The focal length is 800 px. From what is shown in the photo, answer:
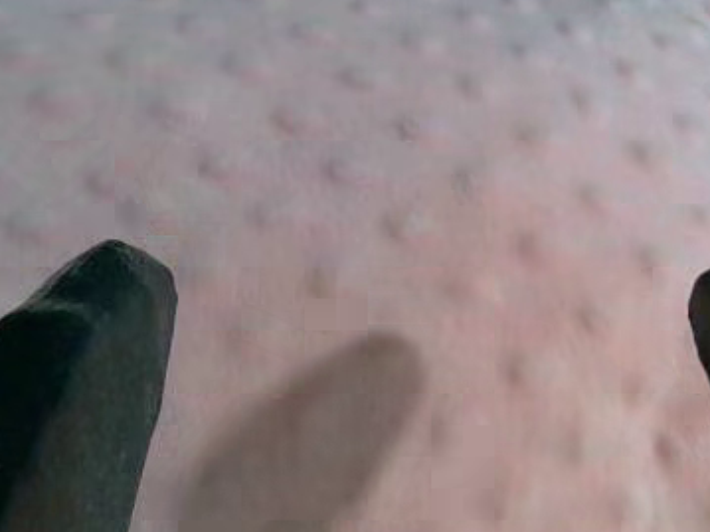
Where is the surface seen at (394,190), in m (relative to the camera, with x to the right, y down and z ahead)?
(0.008, -0.014, 0.153)

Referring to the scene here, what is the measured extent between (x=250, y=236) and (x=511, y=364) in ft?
0.172

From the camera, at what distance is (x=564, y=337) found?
0.144 meters

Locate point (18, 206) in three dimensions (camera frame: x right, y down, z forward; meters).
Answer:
(-0.062, -0.011, 0.148)

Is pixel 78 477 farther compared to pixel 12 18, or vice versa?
pixel 12 18

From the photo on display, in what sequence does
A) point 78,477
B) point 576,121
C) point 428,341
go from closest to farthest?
point 78,477, point 428,341, point 576,121

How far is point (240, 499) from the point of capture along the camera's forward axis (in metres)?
0.133

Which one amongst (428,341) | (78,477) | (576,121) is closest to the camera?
(78,477)

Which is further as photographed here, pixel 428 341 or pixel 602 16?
pixel 602 16

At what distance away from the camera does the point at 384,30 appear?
0.595 feet

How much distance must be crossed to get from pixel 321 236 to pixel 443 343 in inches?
1.16

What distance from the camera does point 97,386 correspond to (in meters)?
0.077

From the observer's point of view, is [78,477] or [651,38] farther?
[651,38]

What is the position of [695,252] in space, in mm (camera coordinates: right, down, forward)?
(69, -3, 160)

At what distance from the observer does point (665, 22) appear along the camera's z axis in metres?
0.204

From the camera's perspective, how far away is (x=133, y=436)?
3.65 inches

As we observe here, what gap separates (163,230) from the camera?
147 millimetres

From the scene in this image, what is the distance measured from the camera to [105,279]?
0.291 ft

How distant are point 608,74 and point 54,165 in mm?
124

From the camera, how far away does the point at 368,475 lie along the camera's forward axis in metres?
0.134

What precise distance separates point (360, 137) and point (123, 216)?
49 mm
